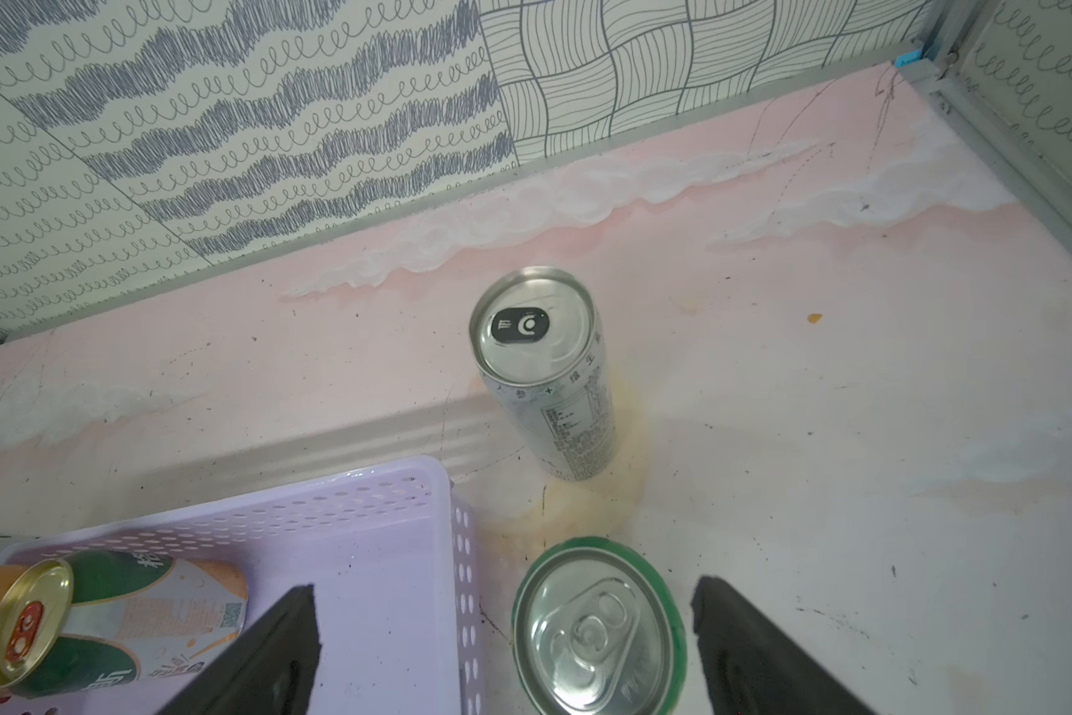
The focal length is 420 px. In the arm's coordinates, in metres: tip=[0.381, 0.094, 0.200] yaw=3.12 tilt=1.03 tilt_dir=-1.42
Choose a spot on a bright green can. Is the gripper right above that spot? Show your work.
Bright green can: at (599, 637)
Spot straight below the gripper: (557, 618)
Error right in the picture ≈ 0.015 m
Error up in the picture ≈ -0.006 m
Picture right, in the arm's axes = (cos(yaw), sin(yaw)) = (cos(3.12), sin(3.12)) = (-1.000, 0.022)
Picture up, in the arm's axes = (-sin(yaw), cos(yaw)) = (-0.022, -1.000)
Move = error right × picture right + error up × picture up = 0.015 × (-1.000, 0.022) + (-0.006) × (-0.022, -1.000) = (-0.015, 0.006) m
Goal = tip + move = (0.381, 0.094) + (-0.015, 0.006) = (0.366, 0.100) m
Distance to move = √((-0.015)² + 0.006²) = 0.016 m
Lined up (within 0.02 m)? 0.016 < 0.02, so yes
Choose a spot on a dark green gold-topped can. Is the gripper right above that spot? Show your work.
Dark green gold-topped can: at (78, 621)
Spot straight below the gripper: (557, 618)
Error right in the picture ≈ -0.245 m
Error up in the picture ≈ -0.002 m
Picture right, in the arm's axes = (cos(yaw), sin(yaw)) = (cos(3.12), sin(3.12)) = (-1.000, 0.022)
Picture up, in the arm's axes = (-sin(yaw), cos(yaw)) = (-0.022, -1.000)
Move = error right × picture right + error up × picture up = -0.245 × (-1.000, 0.022) + (-0.002) × (-0.022, -1.000) = (0.245, -0.003) m
Goal = tip + move = (0.381, 0.094) + (0.245, -0.003) = (0.626, 0.091) m
Distance to move = √(0.245² + (-0.003)²) = 0.245 m
Lined up (within 0.02 m)? 0.245 ≥ 0.02, so no
